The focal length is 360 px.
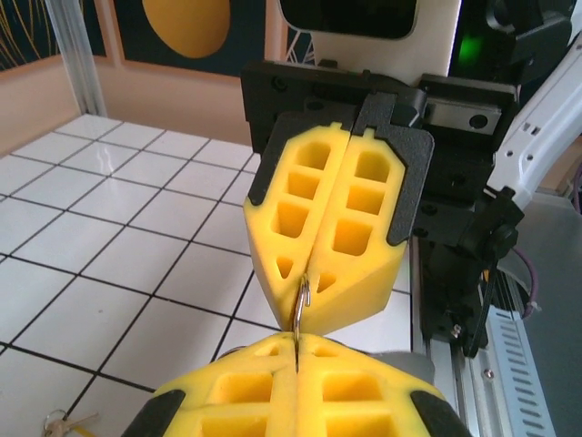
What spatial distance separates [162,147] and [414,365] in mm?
568

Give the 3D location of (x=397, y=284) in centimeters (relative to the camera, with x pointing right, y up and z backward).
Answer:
(14.0, -8.2, -46.3)

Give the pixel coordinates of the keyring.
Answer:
(302, 305)

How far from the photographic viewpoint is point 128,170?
24.37 inches

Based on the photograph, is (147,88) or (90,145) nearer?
(90,145)

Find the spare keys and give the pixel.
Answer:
[62,424]

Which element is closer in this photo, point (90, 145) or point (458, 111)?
point (458, 111)

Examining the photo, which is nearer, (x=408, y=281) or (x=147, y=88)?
(x=408, y=281)

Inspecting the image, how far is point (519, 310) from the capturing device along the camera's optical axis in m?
0.445

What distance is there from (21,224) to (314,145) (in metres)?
0.534

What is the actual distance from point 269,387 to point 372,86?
0.341ft

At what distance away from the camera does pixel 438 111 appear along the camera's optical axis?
0.131 meters

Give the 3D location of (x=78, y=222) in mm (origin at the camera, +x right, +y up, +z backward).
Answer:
(-299, -3, -507)

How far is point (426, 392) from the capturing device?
2.49 inches

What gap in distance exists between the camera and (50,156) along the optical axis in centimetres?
63.5

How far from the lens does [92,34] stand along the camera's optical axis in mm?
737

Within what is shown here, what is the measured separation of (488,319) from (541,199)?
1.132ft

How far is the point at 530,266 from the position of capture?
1.561ft

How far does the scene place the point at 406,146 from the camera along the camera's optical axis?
0.375ft
